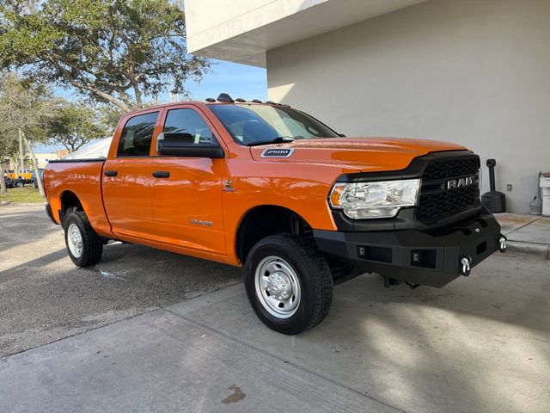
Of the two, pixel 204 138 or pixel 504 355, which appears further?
pixel 204 138

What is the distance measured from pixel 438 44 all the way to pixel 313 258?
7239 mm

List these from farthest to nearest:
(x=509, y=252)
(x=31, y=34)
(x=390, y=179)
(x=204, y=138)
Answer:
(x=31, y=34) > (x=509, y=252) > (x=204, y=138) > (x=390, y=179)

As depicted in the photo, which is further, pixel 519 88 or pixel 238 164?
pixel 519 88

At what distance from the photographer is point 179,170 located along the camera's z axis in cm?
428

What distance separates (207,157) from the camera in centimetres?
399

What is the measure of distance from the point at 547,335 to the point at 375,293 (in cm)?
158

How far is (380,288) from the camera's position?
15.4 feet

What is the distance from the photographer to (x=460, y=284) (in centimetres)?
479

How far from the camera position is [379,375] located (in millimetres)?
2922

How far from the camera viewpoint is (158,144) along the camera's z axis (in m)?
4.11

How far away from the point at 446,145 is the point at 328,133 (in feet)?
5.29

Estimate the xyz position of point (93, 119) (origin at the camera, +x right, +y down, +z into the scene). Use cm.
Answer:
(-1638, -786, 3859)

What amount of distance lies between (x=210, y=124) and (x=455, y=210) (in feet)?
7.67

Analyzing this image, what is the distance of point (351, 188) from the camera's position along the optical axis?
300 centimetres

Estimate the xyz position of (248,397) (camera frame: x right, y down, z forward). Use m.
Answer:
(-0.17, 1.21, 2.72)

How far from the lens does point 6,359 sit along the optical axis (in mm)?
3311

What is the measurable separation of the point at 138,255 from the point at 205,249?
299cm

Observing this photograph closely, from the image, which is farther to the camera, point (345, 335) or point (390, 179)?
point (345, 335)

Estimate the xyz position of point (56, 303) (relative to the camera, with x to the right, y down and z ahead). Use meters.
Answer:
(-2.34, 1.03, 4.57)

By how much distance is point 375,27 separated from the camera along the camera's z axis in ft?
31.6

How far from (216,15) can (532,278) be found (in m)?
9.65

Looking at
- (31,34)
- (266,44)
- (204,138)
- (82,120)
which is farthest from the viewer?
(82,120)
